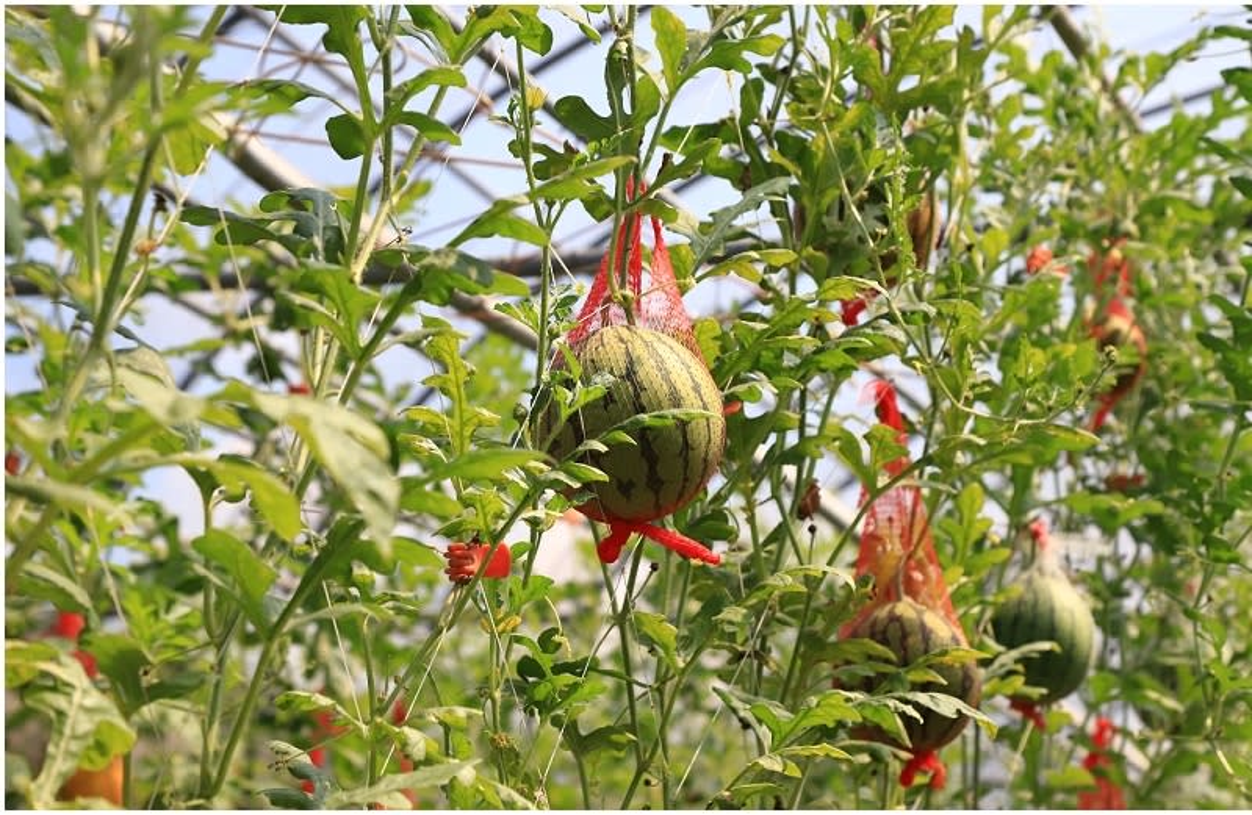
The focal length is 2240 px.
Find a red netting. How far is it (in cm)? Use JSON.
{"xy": [648, 316], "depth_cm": 218.2}
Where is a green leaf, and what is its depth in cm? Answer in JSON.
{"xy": [337, 449], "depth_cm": 141.1}
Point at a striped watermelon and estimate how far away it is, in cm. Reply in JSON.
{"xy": [656, 448], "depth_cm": 197.7}
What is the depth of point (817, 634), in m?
2.472
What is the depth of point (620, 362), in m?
1.989
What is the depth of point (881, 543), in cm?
267.6
